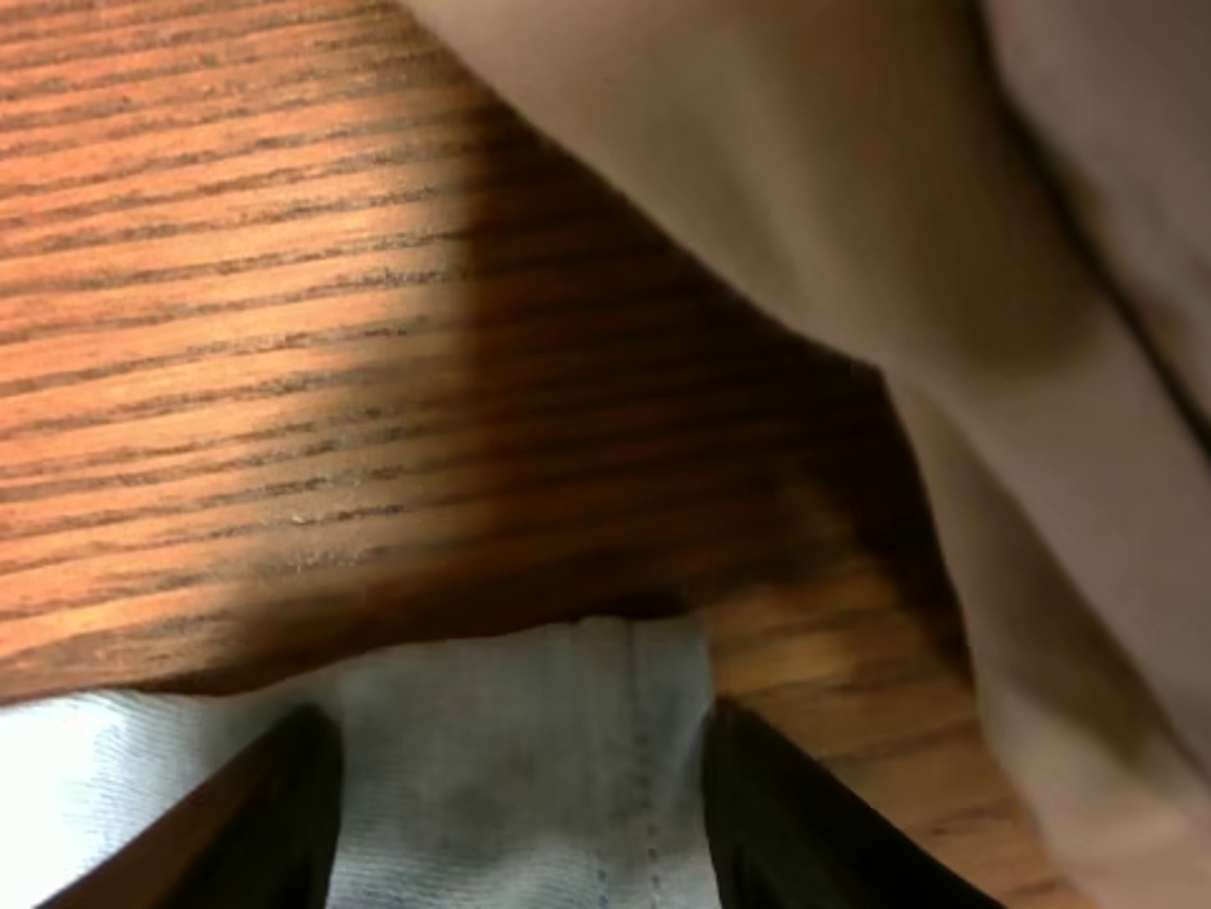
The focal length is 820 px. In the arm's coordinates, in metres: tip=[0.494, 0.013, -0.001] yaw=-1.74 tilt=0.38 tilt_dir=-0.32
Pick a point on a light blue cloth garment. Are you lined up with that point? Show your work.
Light blue cloth garment: pixel (523, 733)
Where the gripper would land: (517, 747)
Error right in the image ~ 0.001 m
Error up in the image ~ 0.001 m
Image right, in the arm's axes = (cos(yaw), sin(yaw)) = (cos(-1.74), sin(-1.74)) = (-0.168, -0.986)
Image up, in the arm's axes = (-sin(yaw), cos(yaw)) = (0.986, -0.168)
Move = error right * image right + error up * image up = 0.001 * (-0.168, -0.986) + 0.001 * (0.986, -0.168) = (0.001, -0.001) m
Target = tip + move = (0.494, 0.013) + (0.001, -0.001) = (0.495, 0.012) m
Length of the move = sqrt(0.001**2 + (-0.001)**2) = 0.001 m
Lined up (within 0.02 m)? 0.001 < 0.02, so yes
